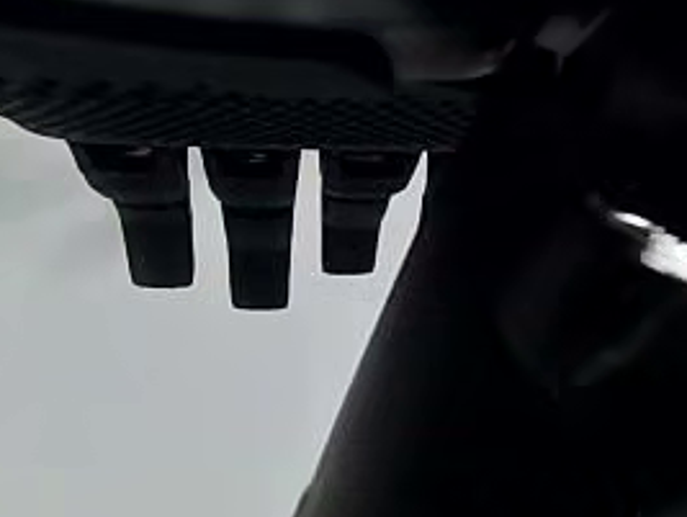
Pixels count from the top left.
Can you tell me whether the surface at [122, 160] or the surface at [65, 114] is closer to the camera? Reply in plain English. Answer: The surface at [65, 114], by the look of it.
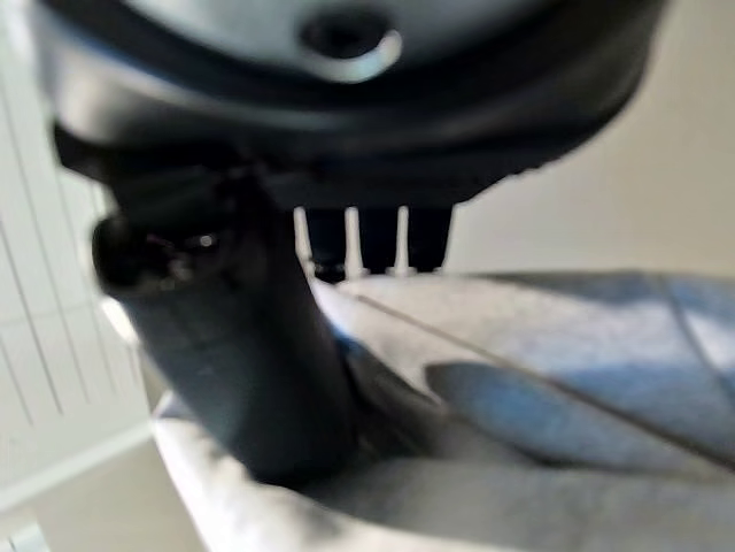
Can you tell me whether the surface at [519, 491] or the surface at [250, 132] is closer to the camera? Reply in plain English. Answer: The surface at [250, 132], by the look of it.
